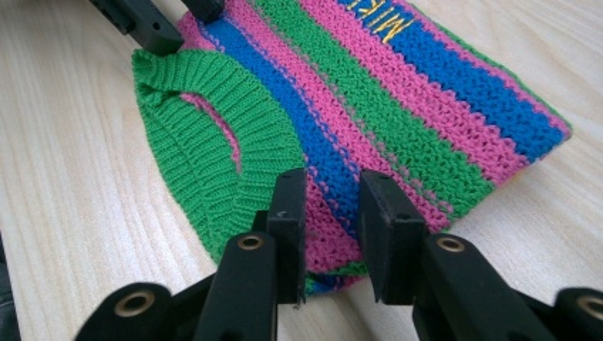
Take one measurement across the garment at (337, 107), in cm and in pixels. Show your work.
True size ≈ 11.7 cm
Opposite edges: (179, 204), (455, 37)
Apparent size = √((455 − 179)² + (204 − 37)²) = 323 px
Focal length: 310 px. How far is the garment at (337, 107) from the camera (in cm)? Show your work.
Distance = focal length × true size ÷ apparent size = 310 × 11.7 ÷ 323 = 11.2 cm
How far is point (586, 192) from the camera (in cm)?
11.6
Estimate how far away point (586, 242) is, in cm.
10.8
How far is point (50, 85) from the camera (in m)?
0.17
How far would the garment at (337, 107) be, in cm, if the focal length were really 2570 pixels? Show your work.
Distance = focal length × true size ÷ apparent size = 2570 × 11.7 ÷ 323 = 93.1 cm
